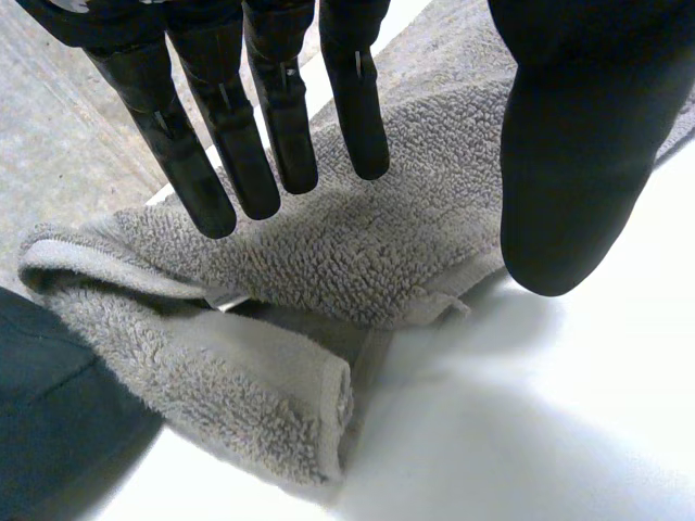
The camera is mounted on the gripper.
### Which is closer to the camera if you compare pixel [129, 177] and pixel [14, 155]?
Pixel [14, 155].

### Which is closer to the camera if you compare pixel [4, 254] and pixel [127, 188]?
Pixel [4, 254].

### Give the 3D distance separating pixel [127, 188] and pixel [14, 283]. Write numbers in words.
Seven inches.

